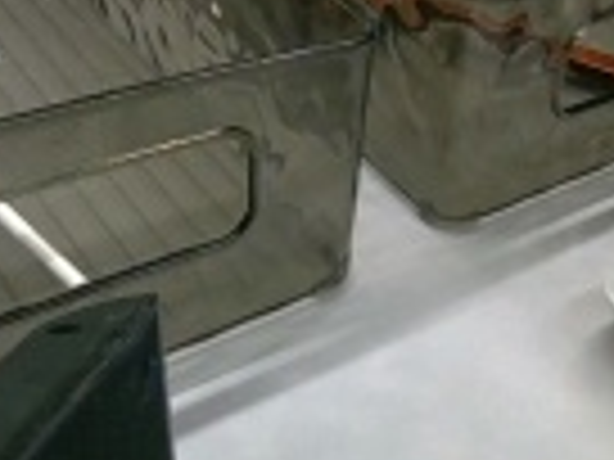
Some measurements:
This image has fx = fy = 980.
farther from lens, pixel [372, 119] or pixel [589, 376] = Pixel [372, 119]
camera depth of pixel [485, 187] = 28.4 cm
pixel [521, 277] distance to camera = 27.4 cm
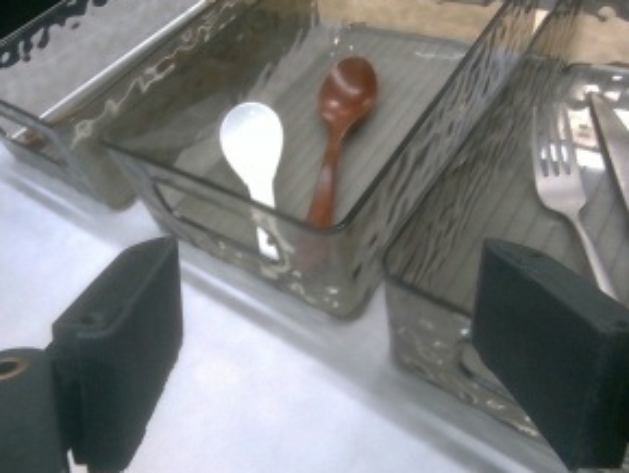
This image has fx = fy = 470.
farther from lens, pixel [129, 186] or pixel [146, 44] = Pixel [146, 44]
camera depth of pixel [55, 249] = 30.9 cm
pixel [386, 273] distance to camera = 16.7 cm
